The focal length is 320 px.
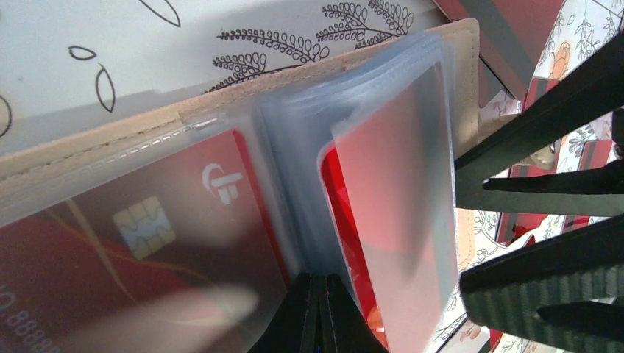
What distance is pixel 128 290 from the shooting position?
0.218ft

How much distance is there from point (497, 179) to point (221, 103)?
9.8 cm

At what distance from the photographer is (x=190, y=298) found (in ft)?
0.243

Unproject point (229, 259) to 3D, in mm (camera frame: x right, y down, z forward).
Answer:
(-21, 21, 77)

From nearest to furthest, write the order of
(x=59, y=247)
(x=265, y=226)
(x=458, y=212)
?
(x=59, y=247) → (x=265, y=226) → (x=458, y=212)

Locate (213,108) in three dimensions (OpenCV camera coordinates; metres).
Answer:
(-0.022, -0.015, 0.071)

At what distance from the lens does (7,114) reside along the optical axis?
5.3cm

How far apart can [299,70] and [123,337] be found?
7.3 centimetres

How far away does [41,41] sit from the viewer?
53 mm

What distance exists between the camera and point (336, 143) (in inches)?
3.22

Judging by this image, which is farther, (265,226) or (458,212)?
(458,212)

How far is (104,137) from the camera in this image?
2.39 inches

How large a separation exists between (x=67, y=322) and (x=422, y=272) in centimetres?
10.7

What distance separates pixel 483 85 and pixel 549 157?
3.6 centimetres

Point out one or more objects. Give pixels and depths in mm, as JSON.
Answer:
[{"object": "red chip card", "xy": [147, 235], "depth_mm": 66}]

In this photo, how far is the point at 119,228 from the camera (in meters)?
0.063

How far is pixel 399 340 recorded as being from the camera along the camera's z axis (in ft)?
0.385
